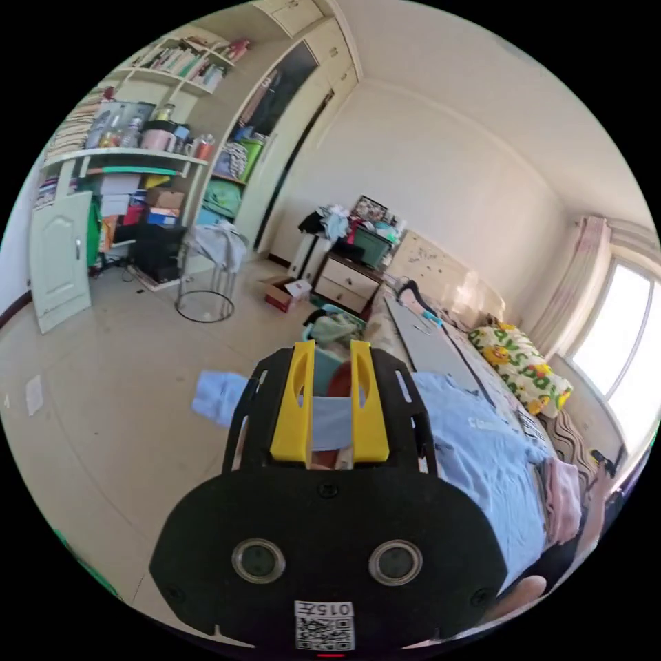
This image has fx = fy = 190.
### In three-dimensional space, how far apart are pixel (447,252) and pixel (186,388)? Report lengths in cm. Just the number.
270.3

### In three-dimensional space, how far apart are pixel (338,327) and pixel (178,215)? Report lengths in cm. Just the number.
141.6

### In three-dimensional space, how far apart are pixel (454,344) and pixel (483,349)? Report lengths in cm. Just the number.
53.1

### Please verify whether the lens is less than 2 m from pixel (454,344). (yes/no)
yes

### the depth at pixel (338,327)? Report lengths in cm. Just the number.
97.5

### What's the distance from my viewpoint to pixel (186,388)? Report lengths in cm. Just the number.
69.8

